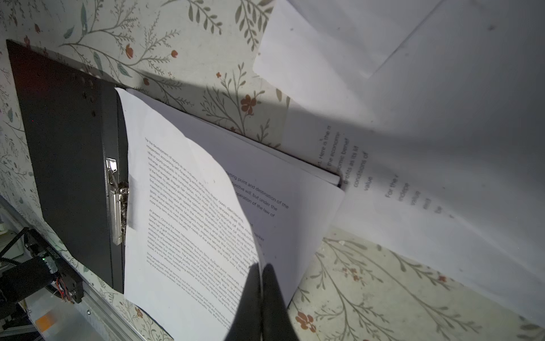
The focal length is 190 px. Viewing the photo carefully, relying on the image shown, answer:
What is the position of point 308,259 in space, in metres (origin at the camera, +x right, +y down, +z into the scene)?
(0.035, 0.067, 0.148)

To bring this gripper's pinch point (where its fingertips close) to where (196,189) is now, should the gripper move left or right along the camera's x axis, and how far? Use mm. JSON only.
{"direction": "left", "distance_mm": 62}

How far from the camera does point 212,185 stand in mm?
171

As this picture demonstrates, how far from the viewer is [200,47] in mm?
150

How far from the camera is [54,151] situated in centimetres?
29.0

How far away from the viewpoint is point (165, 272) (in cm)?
23.4

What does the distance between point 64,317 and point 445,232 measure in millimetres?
797

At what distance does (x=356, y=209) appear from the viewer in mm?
127

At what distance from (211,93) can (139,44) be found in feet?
0.289

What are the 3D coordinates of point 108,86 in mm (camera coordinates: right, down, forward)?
(-161, -78, 199)

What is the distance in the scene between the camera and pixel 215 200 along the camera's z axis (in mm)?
173

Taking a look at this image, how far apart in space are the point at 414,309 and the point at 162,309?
0.940ft

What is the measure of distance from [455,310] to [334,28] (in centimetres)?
17.5

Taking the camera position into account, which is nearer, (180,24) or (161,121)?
(180,24)

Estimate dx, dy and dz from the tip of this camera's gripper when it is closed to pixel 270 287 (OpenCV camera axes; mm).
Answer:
(4, -6, -19)

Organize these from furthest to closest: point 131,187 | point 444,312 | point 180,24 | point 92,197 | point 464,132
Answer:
point 92,197 > point 131,187 > point 180,24 > point 444,312 > point 464,132

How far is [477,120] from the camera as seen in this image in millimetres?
93

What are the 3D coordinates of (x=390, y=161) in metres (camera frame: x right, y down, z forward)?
(0.075, -0.003, 0.113)

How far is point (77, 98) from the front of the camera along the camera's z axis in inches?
8.94

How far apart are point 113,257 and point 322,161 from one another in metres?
0.333

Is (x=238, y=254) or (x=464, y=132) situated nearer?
(x=464, y=132)

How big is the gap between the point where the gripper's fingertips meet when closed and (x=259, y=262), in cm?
7.6

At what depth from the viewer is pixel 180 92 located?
0.168 metres

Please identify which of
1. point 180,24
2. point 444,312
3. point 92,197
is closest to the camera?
point 444,312

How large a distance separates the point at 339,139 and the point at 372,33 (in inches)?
2.17

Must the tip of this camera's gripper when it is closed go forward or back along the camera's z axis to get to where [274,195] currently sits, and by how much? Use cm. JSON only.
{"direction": "forward", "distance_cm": 5.3}

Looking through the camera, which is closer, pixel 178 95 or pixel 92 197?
pixel 178 95
